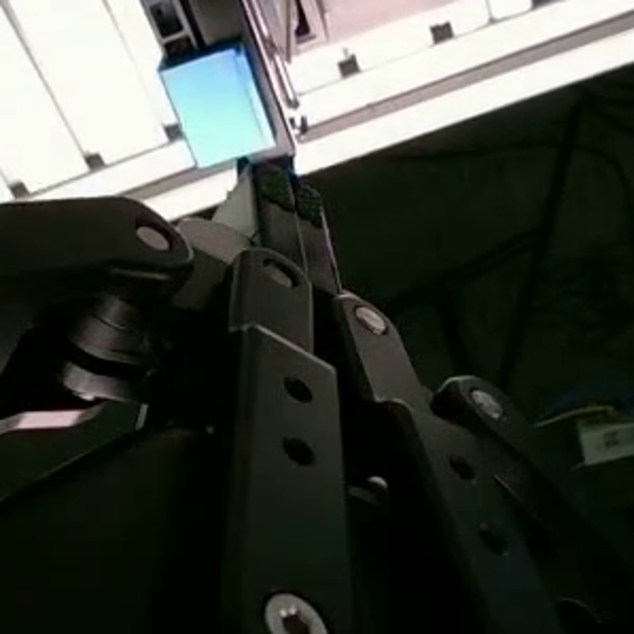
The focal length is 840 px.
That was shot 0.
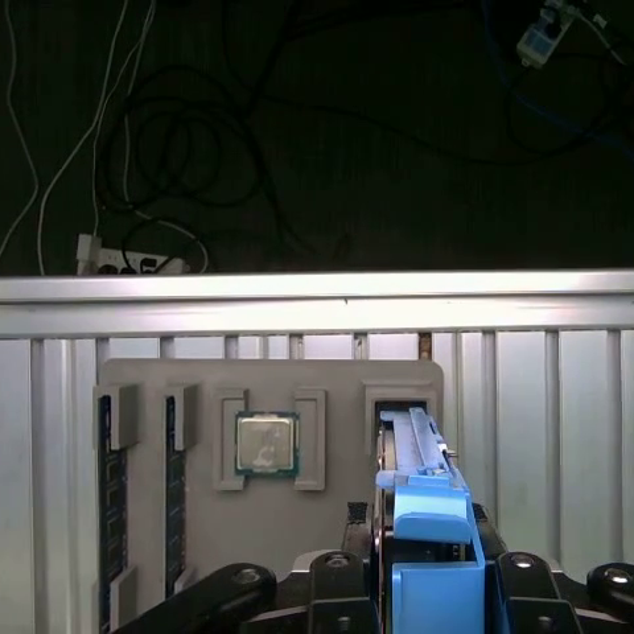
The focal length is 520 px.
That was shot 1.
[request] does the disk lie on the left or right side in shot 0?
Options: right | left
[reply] left
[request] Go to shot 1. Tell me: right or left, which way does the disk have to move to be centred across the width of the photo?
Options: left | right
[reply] left
